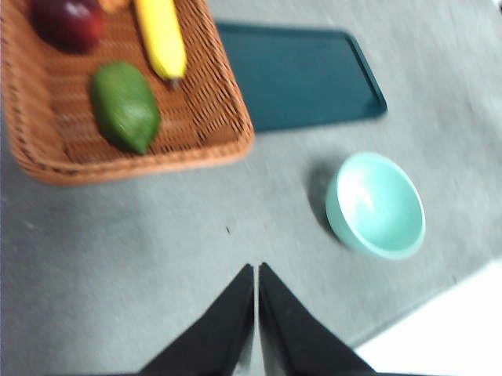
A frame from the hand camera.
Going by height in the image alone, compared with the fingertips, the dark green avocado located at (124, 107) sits higher.
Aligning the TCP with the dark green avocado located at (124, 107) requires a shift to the left.
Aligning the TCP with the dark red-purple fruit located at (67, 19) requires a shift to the left.
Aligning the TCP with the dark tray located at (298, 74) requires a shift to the right.
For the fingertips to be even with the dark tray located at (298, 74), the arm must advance 16 inches.
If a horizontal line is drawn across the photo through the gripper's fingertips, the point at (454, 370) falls below it.
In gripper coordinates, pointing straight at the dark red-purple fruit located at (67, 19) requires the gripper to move up.
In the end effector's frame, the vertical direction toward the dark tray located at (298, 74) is up.
